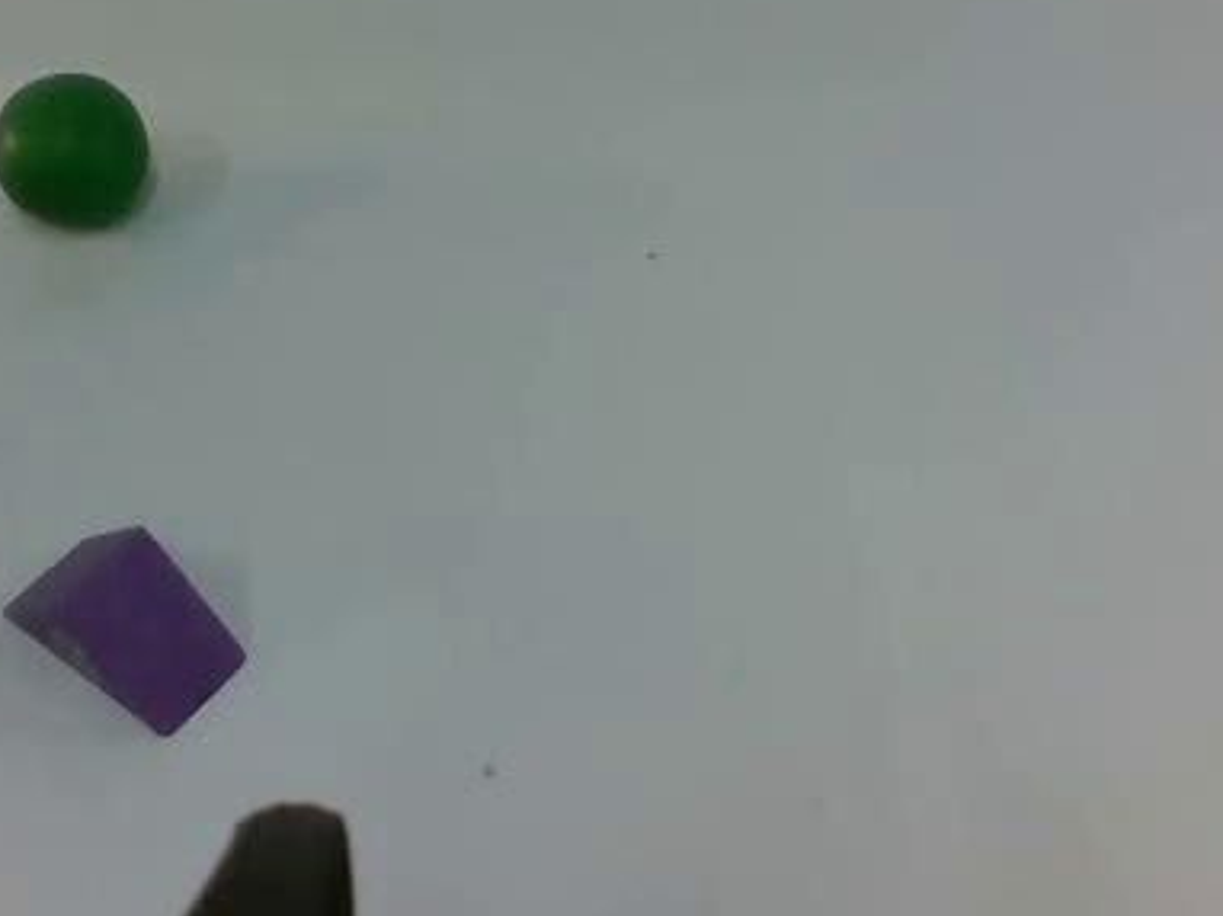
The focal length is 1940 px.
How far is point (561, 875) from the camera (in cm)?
42.7
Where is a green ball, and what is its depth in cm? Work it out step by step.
Pixel: (72, 155)
Opposite edges: (70, 75), (70, 225)
Apparent size = 225 − 75 = 150 px
True size ≈ 4.3 cm
Depth = focal length × true size ÷ apparent size = 1940 × 4.3 ÷ 150 = 55.6 cm
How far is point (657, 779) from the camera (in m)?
0.441
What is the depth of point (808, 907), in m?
0.419
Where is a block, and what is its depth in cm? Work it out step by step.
Pixel: (113, 610)
Opposite edges: (61, 557), (204, 700)
Apparent size = √((204 − 61)² + (700 − 557)²) = 202 px
True size ≈ 5.1 cm
Depth = focal length × true size ÷ apparent size = 1940 × 5.1 ÷ 202 = 49.0 cm
